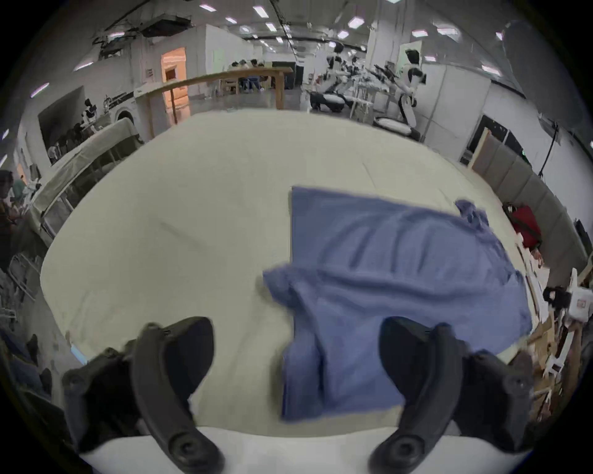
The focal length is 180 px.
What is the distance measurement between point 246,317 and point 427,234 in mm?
329

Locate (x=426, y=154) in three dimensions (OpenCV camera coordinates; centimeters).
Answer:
(68.9, -44.3, 69.7)

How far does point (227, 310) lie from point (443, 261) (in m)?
0.340

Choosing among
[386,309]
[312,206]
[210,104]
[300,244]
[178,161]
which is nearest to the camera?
[386,309]

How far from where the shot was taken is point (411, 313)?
181 mm

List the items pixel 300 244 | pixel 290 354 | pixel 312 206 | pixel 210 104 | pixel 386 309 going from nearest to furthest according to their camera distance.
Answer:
1. pixel 290 354
2. pixel 386 309
3. pixel 300 244
4. pixel 312 206
5. pixel 210 104

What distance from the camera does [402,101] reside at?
1.623 meters

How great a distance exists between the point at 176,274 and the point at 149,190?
0.262m

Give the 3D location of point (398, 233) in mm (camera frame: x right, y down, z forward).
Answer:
(172, -7, 264)

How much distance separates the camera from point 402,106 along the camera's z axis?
167.9 centimetres

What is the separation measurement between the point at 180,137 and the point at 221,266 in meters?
0.657

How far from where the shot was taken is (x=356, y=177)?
376 millimetres

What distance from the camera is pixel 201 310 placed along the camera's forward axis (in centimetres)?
16.8

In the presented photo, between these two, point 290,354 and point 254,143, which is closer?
point 290,354

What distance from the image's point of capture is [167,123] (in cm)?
169.6

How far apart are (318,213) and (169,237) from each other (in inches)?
9.49

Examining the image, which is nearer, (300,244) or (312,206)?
(300,244)

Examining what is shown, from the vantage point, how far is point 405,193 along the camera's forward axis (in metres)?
0.366

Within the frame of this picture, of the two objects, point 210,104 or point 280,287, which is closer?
point 280,287

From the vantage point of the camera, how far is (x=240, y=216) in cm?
26.5

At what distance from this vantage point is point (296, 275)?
0.204 m

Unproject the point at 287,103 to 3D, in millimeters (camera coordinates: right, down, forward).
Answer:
(-231, -3316, 3517)

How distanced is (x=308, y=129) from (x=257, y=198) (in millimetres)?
471
